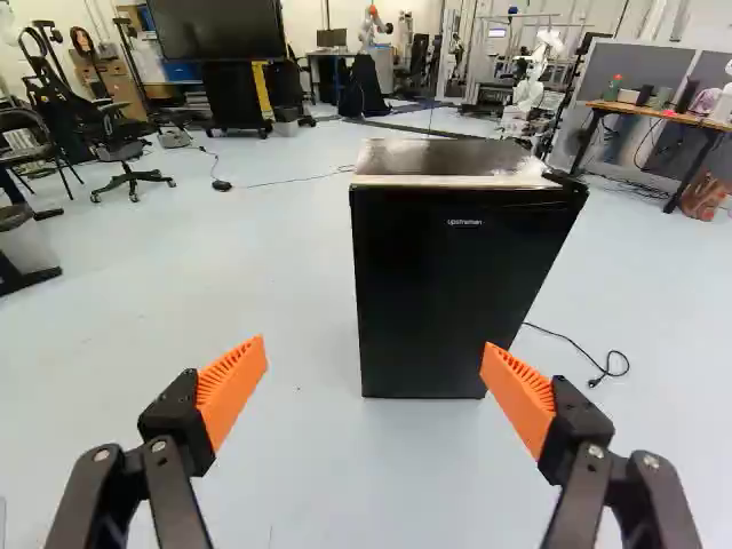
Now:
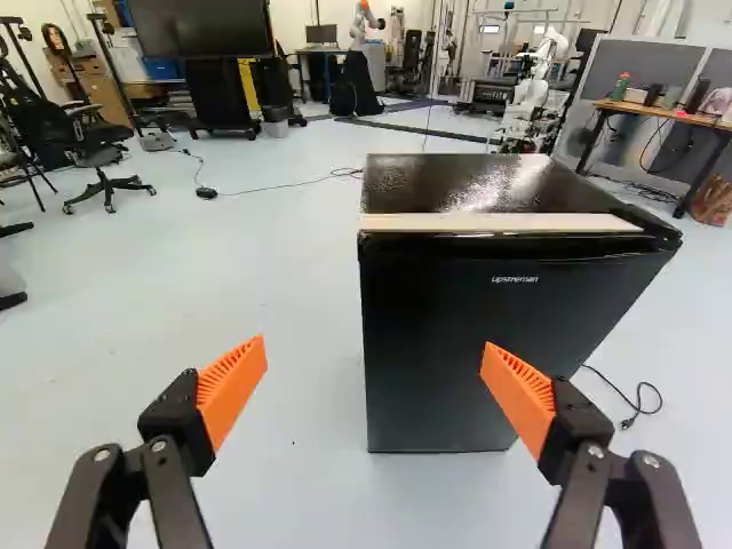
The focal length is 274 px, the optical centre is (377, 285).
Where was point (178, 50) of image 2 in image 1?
[196, 53]
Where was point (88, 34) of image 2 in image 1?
[111, 38]
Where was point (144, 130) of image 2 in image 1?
[163, 129]
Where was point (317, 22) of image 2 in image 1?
[327, 26]
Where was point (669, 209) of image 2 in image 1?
[661, 205]
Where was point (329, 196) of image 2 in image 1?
[335, 189]
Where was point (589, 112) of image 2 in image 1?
[585, 112]
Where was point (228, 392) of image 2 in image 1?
on the gripper
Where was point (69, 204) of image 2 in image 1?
[96, 193]
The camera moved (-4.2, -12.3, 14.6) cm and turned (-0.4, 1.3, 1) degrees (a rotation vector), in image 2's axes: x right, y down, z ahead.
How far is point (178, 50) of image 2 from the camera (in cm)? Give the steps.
In image 1: (196, 53)
Lens distortion: small
Without the rotation = (196, 53) rotated by (0.4, -1.3, -1) degrees = (182, 49)
Disparity in x = 182 - 178 = 4 px, too small to triangulate
Depth by eye ≈ 279.9 cm
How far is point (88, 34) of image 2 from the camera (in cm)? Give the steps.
In image 1: (111, 38)
Lens distortion: too large to triangulate
Depth by eye ≈ 356.2 cm
